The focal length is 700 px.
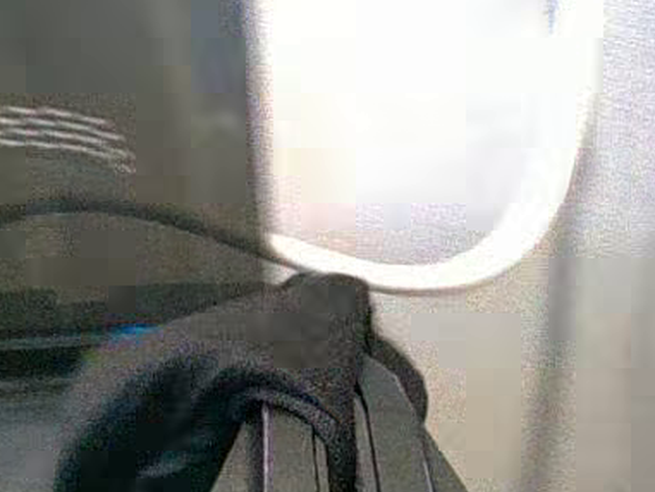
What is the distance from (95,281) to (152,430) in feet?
0.964

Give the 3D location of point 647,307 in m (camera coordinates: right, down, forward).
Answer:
(0.201, 0.039, 0.466)

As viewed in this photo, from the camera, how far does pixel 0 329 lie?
1.249 feet

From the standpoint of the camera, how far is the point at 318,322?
0.104m

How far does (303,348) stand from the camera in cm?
9.3

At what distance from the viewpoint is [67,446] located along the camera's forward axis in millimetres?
98

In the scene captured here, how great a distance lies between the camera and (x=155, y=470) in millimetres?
98

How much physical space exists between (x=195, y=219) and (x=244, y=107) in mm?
64

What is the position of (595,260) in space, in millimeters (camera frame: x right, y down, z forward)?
(167, 10, 459)

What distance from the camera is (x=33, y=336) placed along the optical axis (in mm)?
374

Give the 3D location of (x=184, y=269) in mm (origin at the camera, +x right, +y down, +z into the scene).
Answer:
(-77, 13, 369)

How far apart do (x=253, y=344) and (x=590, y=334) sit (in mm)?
422

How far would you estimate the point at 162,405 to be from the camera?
0.305 ft

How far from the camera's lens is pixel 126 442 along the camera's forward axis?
3.80 inches

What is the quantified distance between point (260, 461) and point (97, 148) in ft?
1.008

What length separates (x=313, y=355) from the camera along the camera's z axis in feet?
0.303
